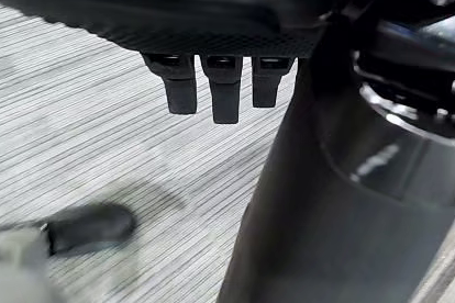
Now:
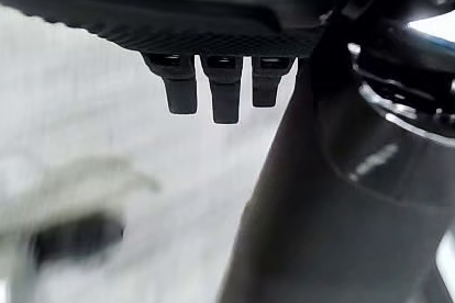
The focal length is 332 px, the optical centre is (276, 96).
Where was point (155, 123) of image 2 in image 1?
hidden
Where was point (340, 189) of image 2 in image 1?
on the gripper
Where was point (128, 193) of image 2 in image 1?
[143, 88]
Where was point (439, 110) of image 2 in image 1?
on the gripper
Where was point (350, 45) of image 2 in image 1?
moved
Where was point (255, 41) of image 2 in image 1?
on the gripper
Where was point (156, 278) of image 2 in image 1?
[178, 160]
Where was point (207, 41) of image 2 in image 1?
on the gripper
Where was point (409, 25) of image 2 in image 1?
moved
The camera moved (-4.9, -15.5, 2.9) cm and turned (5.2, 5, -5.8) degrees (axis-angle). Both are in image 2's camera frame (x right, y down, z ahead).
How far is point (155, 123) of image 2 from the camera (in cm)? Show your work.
Match in image 1: hidden, so can't triangulate
Depth ≈ 62.7 cm
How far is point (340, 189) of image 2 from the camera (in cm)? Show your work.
Match in image 1: it moves with the camera, so can't triangulate
Depth ≈ 7.2 cm
